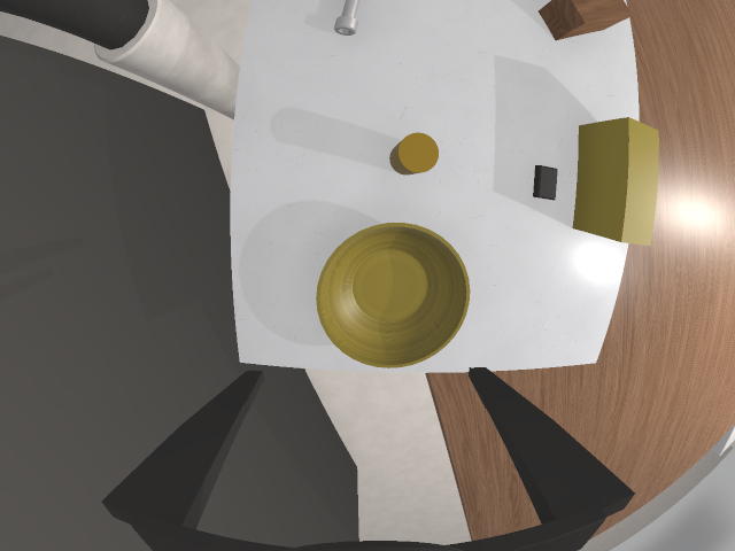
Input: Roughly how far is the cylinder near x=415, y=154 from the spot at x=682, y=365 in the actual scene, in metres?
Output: 0.585 m
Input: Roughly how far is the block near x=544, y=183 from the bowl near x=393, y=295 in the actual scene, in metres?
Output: 0.172 m
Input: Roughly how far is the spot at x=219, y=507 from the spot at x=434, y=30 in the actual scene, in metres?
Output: 0.652 m
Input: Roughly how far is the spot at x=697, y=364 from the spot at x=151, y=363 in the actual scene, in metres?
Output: 0.920 m
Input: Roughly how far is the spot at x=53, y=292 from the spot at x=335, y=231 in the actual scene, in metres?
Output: 0.323 m
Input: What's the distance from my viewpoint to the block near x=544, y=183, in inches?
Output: 9.7 in
